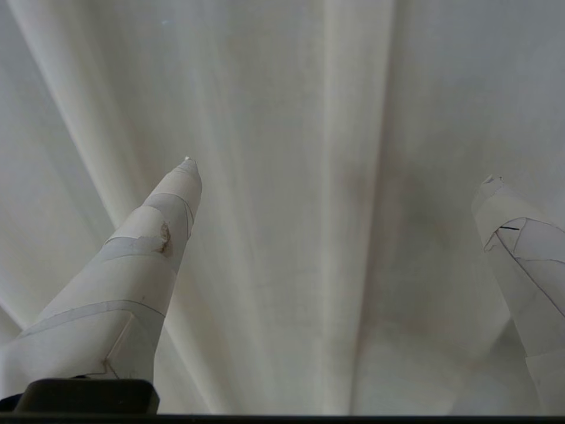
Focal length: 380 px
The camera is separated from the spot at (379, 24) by 16 cm.
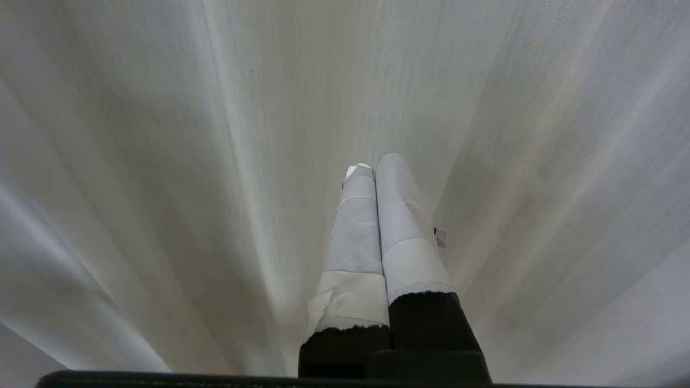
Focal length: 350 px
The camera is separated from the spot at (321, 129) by 15 cm.
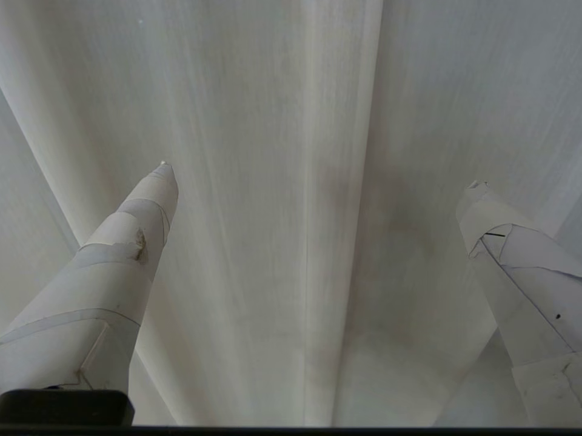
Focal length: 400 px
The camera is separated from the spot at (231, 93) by 17 cm.
